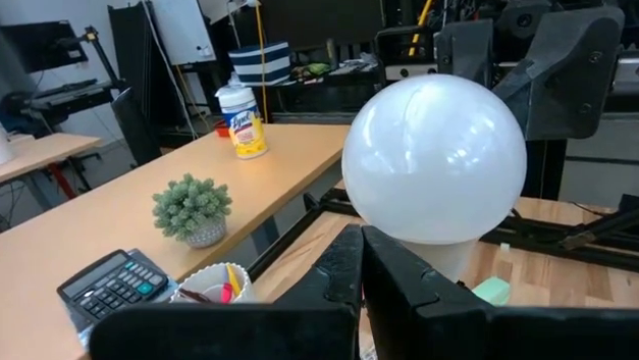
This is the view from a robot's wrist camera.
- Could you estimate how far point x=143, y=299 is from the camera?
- 0.54 m
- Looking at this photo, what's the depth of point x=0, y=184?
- 1.68 m
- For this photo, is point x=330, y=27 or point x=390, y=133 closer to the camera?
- point x=390, y=133
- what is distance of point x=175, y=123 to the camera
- 4.06 m
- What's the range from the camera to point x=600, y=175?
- 1.88 m
